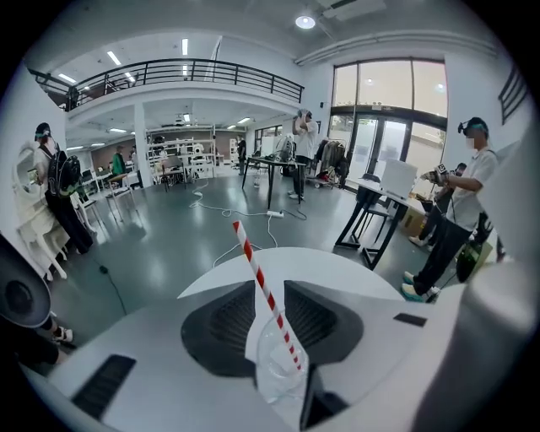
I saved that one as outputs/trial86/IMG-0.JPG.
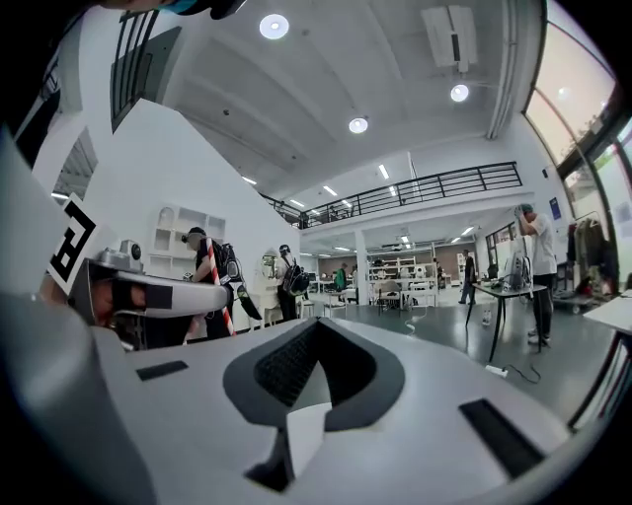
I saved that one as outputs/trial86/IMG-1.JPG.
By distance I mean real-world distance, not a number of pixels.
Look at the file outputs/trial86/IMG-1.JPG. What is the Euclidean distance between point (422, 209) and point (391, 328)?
322 cm
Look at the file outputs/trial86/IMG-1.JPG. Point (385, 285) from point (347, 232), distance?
229 cm
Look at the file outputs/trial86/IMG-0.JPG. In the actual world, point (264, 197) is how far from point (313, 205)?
100 cm
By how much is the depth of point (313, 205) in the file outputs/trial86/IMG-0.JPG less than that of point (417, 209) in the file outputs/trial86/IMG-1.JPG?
122 cm
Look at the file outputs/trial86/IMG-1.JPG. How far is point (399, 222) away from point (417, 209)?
63 cm
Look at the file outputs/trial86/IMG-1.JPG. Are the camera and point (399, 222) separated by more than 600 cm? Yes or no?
no
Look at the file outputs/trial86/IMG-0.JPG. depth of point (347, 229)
128 cm
